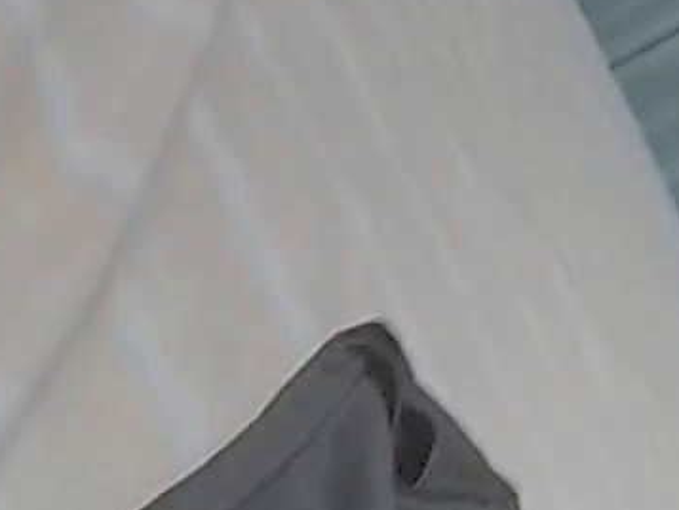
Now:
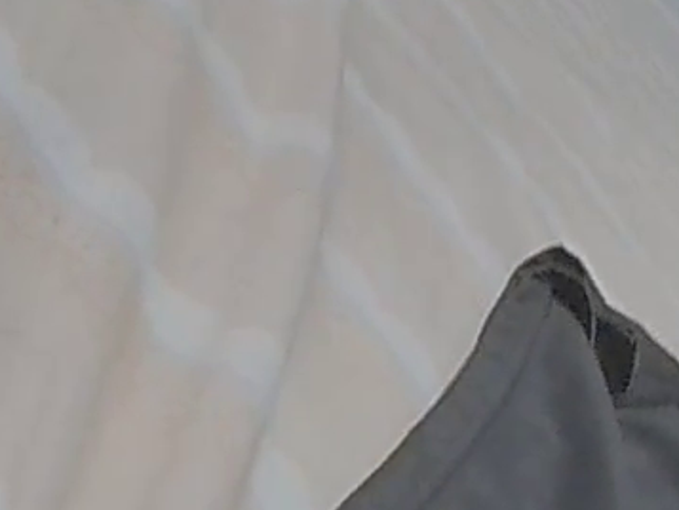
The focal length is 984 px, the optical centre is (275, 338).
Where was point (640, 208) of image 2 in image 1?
[494, 290]
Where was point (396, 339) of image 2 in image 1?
[170, 395]
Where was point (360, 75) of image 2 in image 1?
[213, 111]
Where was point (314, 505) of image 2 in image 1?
out of view
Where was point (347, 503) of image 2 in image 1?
out of view
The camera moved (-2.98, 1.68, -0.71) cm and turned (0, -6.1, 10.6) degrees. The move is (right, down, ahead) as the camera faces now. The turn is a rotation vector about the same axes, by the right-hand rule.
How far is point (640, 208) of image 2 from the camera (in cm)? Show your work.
Match in image 1: (494, 290)
Lens distortion: too large to triangulate
Depth by eye ≈ 48.7 cm
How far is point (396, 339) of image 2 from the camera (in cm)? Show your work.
Match in image 1: (170, 395)
Lens distortion: small
Without the rotation = (170, 395) rotated by (0, 6.1, -10.6) degrees = (287, 403)
Parallax in x = 287 − 396 = -109 px
Pixels from centre = 287 − 275 = 12 px
Depth = (focal length × move right − pixels from centre × move ahead) / parallax = (984 × (-2.98) − 12 × (-0.71)) / (-109) = (-2932.32 − (-8.52)) / (-109) = -2923.8 / (-109) = 26.8 cm
